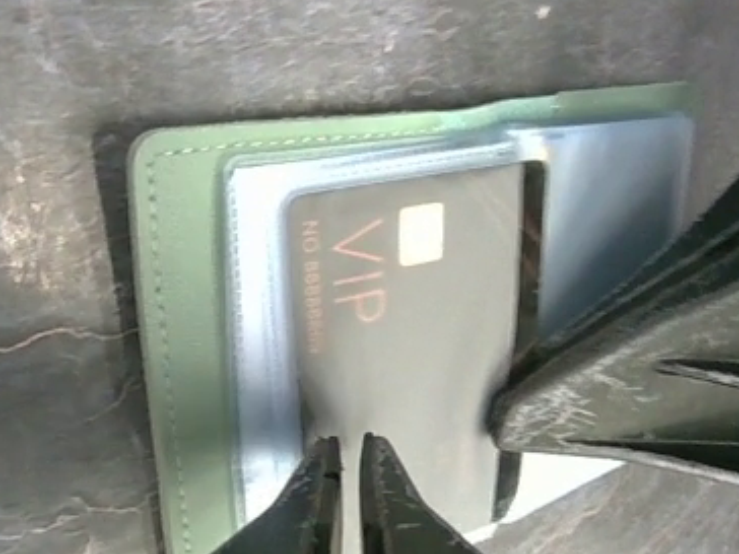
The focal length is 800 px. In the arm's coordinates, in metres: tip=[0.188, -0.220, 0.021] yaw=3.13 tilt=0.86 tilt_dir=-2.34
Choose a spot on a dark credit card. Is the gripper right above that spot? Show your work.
Dark credit card: pixel (402, 272)
Spot straight below the gripper: (301, 438)
Gap right in the picture ≈ 0.017 m
Gap up in the picture ≈ 0.033 m
Picture right, in the arm's axes = (cos(yaw), sin(yaw)) = (cos(3.13), sin(3.13)) = (-1.000, 0.012)
Picture up, in the arm's axes = (-sin(yaw), cos(yaw)) = (-0.012, -1.000)
Move = gap right * picture right + gap up * picture up = 0.017 * (-1.000, 0.012) + 0.033 * (-0.012, -1.000) = (-0.017, -0.033) m
Goal = tip + move = (0.188, -0.220) + (-0.017, -0.033) = (0.171, -0.253) m
Distance to move = sqrt((-0.017)^2 + (-0.033)^2) = 0.037 m
Lined up (within 0.02 m)? 0.037 >= 0.02, so no
